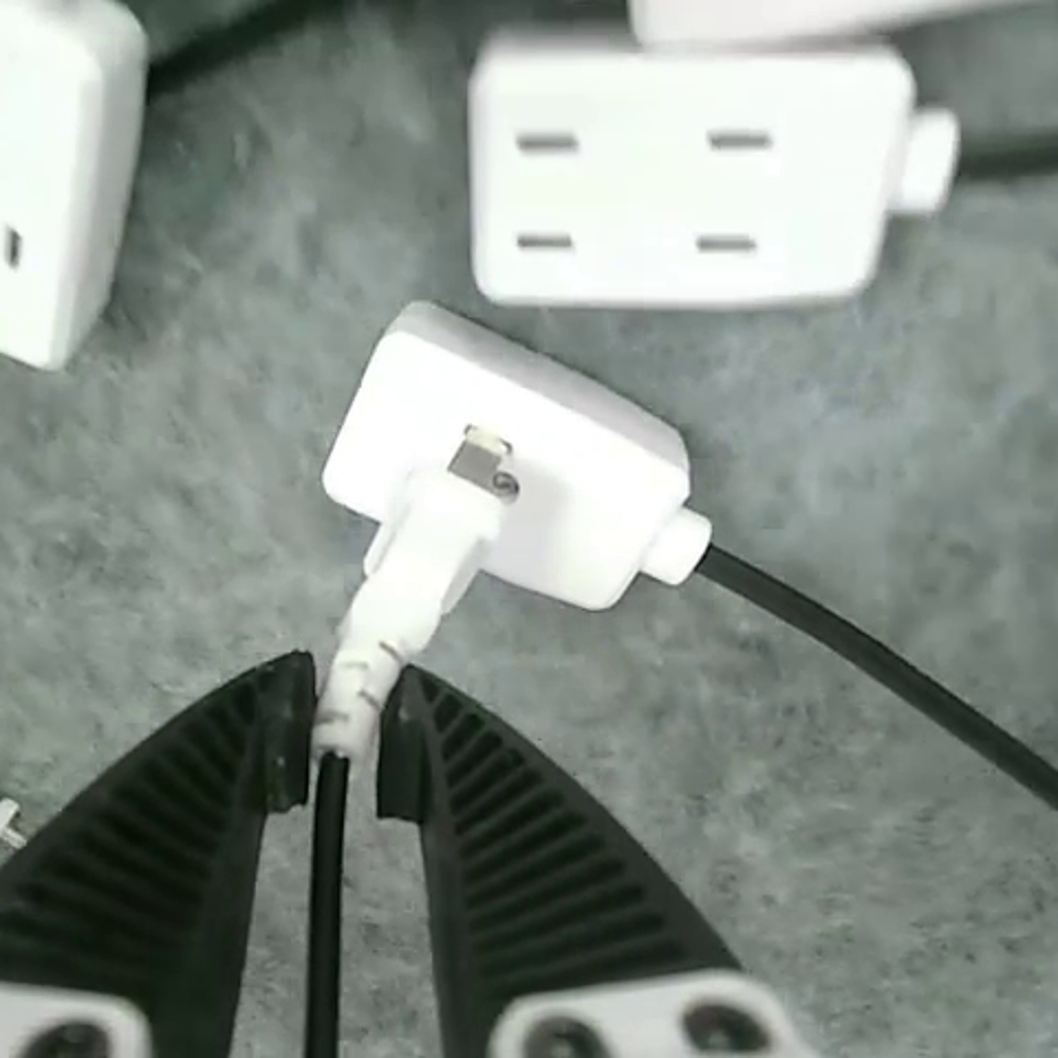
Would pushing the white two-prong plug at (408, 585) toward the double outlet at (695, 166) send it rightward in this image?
yes
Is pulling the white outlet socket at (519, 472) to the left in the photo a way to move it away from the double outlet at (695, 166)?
yes
